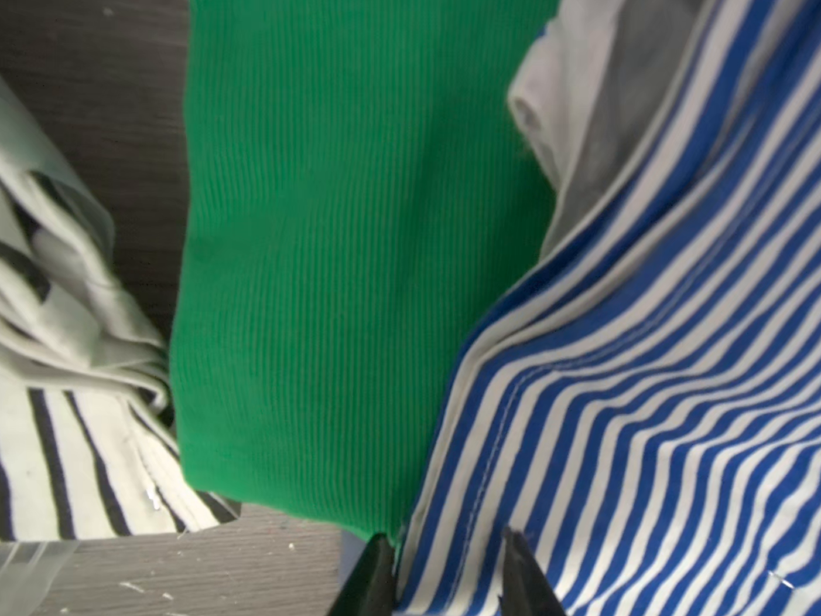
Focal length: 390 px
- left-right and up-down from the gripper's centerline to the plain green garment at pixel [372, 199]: Left: 2.3 centimeters / up: 7.1 centimeters
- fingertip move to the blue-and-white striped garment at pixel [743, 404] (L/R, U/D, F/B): Right: 7.1 centimeters / up: 2.6 centimeters / forward: 2.0 centimeters
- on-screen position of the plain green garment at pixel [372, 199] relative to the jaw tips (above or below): Above
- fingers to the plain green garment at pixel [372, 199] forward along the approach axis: 3.5 centimeters
